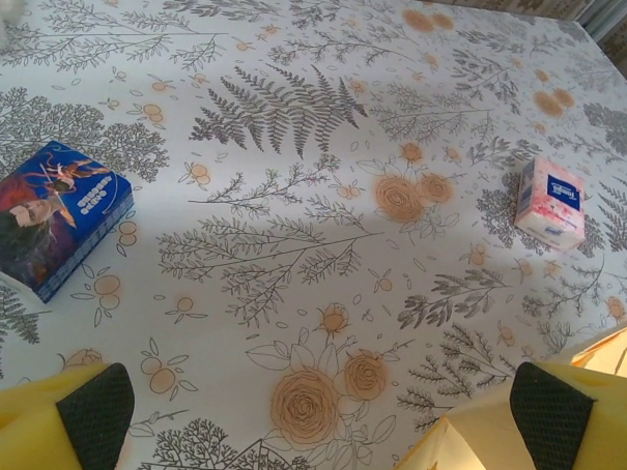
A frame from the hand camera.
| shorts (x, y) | no shorts visible |
| blue carton pixel | (46, 217) |
